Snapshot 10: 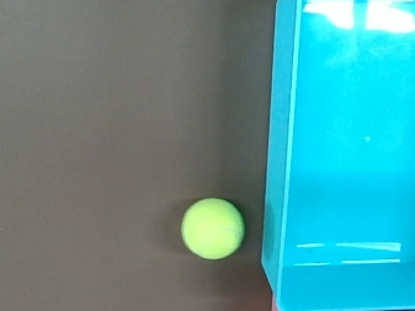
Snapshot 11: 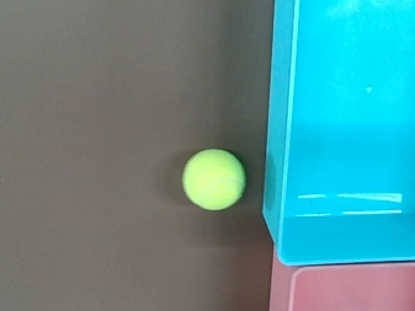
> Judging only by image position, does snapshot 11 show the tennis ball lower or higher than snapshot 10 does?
higher
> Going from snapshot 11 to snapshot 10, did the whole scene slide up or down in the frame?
down
